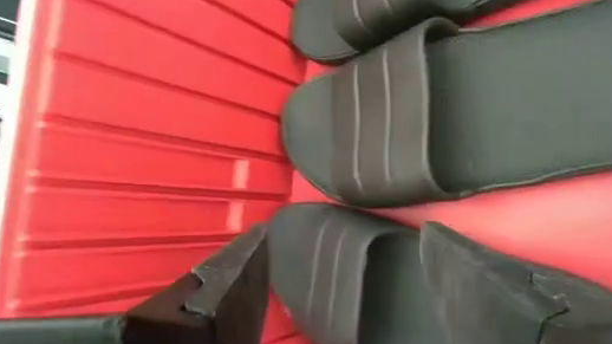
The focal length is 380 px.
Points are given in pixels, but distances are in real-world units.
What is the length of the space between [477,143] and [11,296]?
25.4 centimetres

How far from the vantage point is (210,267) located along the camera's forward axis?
0.077 meters

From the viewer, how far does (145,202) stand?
23.5 cm

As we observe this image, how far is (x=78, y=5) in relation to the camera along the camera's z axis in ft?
0.651

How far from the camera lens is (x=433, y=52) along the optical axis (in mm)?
239

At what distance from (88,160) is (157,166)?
0.135 ft

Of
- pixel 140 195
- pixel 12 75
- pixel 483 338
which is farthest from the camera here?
pixel 140 195

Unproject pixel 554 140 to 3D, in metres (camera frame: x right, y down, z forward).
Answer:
(0.126, -0.016, 0.191)

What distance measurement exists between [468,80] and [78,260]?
242 millimetres

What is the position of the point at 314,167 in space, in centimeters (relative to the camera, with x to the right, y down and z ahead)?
(0.7, -0.4, 29.0)

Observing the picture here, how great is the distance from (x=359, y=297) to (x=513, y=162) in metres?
0.113

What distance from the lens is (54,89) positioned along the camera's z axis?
0.193m

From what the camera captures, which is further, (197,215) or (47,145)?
(197,215)

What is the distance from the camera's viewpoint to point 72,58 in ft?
0.650

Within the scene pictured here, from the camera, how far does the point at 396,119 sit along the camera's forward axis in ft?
0.708

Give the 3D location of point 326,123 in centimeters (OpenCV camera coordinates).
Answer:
(1.5, -3.5, 27.6)

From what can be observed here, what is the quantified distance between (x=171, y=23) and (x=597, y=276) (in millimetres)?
282

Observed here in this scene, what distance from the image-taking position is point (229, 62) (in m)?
0.276

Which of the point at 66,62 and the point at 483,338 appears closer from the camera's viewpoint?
the point at 483,338

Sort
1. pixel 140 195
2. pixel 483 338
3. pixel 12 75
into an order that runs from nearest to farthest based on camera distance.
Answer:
pixel 483 338 < pixel 12 75 < pixel 140 195

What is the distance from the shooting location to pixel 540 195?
0.216 metres

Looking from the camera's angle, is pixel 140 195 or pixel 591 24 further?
pixel 140 195

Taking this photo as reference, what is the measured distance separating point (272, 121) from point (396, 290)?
16.1 centimetres
